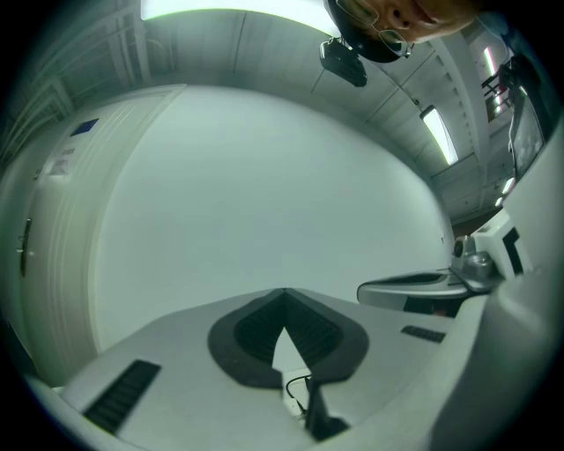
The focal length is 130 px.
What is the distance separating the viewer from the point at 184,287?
0.26m

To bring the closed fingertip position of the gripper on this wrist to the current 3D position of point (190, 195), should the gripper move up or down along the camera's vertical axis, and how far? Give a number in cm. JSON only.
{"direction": "up", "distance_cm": 13.8}

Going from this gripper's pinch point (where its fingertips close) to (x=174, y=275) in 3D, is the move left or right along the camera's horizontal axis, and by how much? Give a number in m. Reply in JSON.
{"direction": "left", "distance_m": 0.274}

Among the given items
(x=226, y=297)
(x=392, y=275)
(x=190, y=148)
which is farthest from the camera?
(x=392, y=275)

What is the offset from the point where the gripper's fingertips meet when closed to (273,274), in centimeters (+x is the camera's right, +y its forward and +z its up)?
(-3.2, 23.9, -8.2)

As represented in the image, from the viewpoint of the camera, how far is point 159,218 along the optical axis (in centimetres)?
28.0

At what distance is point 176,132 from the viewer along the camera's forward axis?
1.164 feet

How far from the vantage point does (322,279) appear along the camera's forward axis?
0.39 metres

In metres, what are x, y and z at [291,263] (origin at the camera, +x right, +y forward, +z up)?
(0.025, 0.375, -0.113)

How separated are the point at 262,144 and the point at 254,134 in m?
0.06

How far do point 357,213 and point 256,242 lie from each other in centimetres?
45.1

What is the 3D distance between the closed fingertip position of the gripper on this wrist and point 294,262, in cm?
27.7

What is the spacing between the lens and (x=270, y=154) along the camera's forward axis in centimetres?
46.4

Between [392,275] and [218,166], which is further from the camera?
[392,275]

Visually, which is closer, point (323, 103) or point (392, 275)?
point (392, 275)

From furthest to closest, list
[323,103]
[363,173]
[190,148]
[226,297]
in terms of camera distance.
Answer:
1. [323,103]
2. [363,173]
3. [190,148]
4. [226,297]

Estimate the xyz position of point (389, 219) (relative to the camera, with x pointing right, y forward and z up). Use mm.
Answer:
(617, 644, 30)

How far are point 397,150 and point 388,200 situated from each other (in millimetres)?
1189

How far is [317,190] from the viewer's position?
0.49m

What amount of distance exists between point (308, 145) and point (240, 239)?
0.52 meters

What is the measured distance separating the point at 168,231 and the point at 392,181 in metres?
1.29

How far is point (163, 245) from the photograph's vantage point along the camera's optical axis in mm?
269

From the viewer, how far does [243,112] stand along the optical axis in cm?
49.0

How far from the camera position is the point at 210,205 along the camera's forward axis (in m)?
0.34

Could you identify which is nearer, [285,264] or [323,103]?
[285,264]

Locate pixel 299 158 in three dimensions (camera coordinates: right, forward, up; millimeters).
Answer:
(68, 511, 275)

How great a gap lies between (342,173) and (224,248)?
595mm
